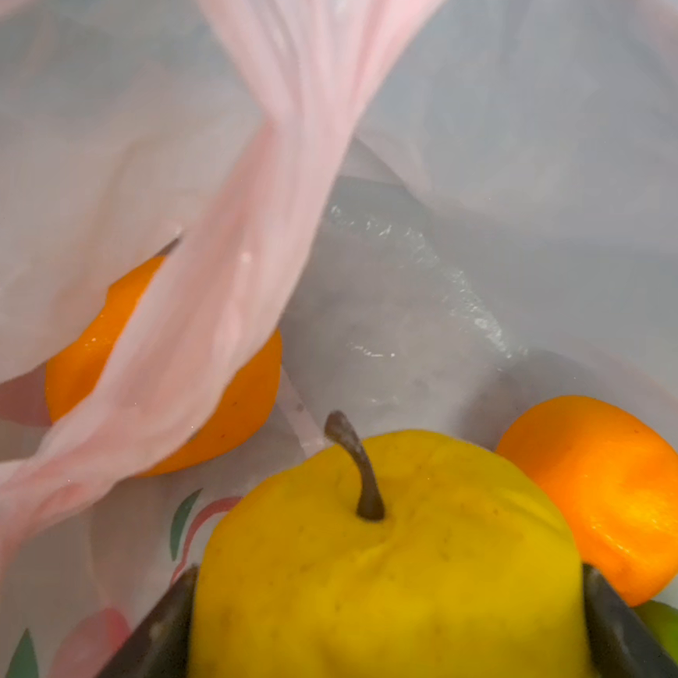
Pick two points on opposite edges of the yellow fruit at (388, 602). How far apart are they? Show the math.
Actual span ≈ 6.0 cm
Edge pixels: (195, 602), (582, 602)
Span in the image = 582 - 195 = 387 px
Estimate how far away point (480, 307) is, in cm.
26.2
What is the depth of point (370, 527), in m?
0.086
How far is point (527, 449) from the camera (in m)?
0.205
